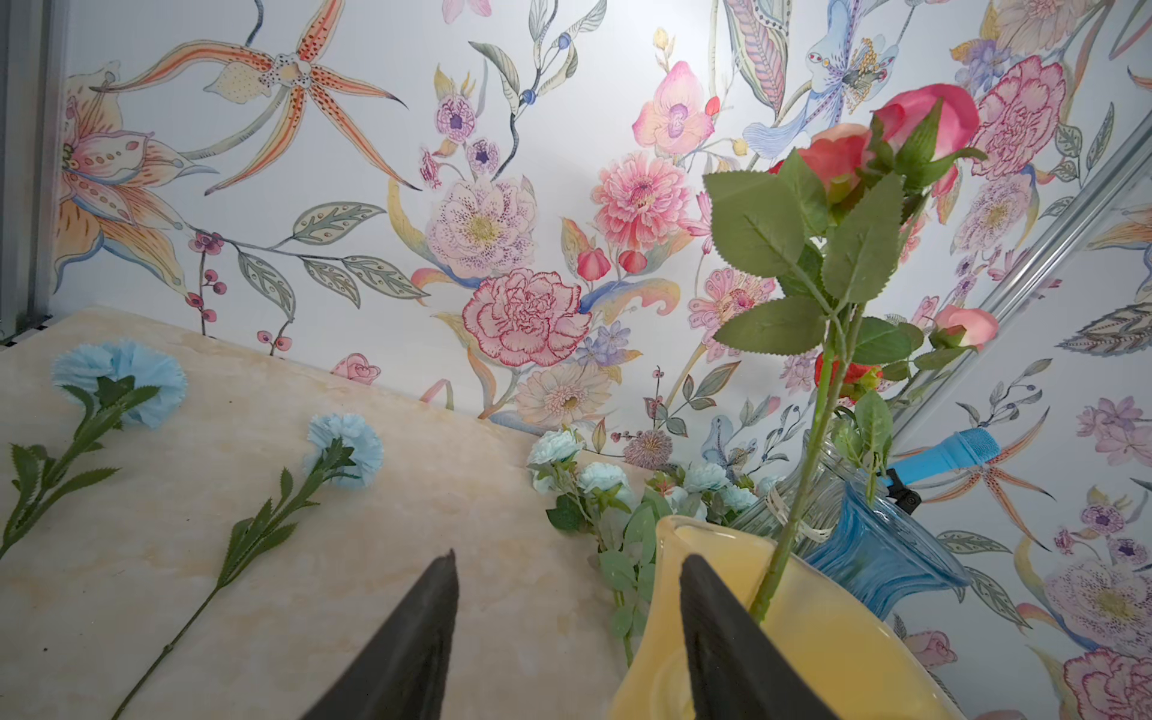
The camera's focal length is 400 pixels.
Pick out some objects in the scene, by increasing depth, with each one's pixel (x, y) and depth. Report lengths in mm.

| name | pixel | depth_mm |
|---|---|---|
| light blue carnation flower | [99, 367] | 288 |
| light blue rose bouquet | [117, 385] | 293 |
| blue glass vase | [876, 552] | 327 |
| light blue carnation flower | [367, 456] | 357 |
| light blue rose bouquet | [597, 500] | 472 |
| light blue carnation flower | [553, 446] | 480 |
| light blue carnation flower | [603, 476] | 480 |
| light blue carnation flower | [710, 476] | 609 |
| light blue carnation flower | [734, 497] | 622 |

